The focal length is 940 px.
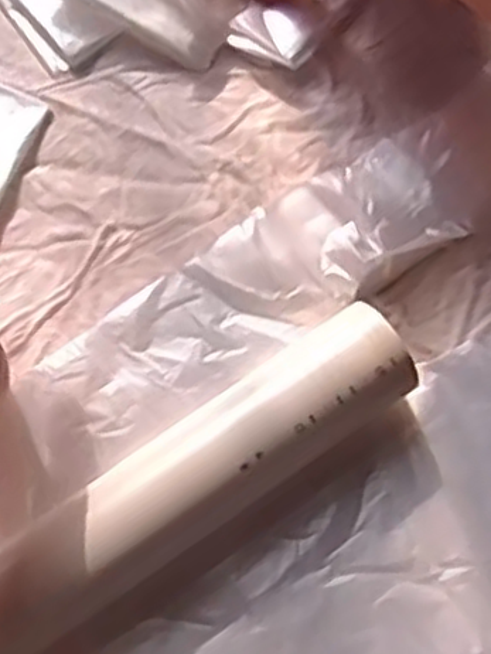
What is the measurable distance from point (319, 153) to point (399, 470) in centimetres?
14.2

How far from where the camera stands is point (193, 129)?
1.359 ft

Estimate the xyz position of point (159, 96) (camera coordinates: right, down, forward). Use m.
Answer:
(-0.039, -0.102, 0.419)

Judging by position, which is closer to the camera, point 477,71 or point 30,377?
point 30,377

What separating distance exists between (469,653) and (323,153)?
21.2cm

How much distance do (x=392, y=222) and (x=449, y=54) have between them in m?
0.09

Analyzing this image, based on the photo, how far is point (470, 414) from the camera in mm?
367

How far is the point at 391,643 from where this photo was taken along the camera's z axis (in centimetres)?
34.3

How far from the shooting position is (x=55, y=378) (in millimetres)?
366

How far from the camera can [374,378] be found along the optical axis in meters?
0.34

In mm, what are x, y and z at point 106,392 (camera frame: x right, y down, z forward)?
(-55, 26, 366)

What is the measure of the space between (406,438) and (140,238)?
0.453ft

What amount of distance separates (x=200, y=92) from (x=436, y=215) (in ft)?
0.39

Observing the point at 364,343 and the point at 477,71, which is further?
the point at 477,71

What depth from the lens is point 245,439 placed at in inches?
12.89

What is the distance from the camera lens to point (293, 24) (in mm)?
430

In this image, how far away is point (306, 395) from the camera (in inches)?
13.11

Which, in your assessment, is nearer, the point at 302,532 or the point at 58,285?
the point at 302,532

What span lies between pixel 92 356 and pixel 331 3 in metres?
0.19

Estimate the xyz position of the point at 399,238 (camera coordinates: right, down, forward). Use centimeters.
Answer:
(6.1, -3.5, 37.7)

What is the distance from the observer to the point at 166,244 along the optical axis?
398 mm
